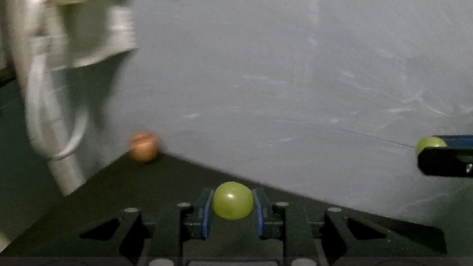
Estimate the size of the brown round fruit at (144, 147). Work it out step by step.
Physical span: about 6.2 cm
Edge pixels: (143, 162), (146, 132)
Span in pixels = sqrt((146 - 143)^2 + (162 - 132)^2) = 30 px
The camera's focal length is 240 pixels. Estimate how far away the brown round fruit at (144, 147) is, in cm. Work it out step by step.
Distance from the camera = focal length * physical span / span in pixels = 240 * 6.2 / 30 = 49.6 cm
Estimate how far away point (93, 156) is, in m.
0.700
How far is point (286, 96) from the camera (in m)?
0.348
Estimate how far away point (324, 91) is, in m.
0.319
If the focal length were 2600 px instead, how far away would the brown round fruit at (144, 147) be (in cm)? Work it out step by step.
Distance from the camera = focal length * physical span / span in pixels = 2600 * 6.2 / 30 = 537.3 cm
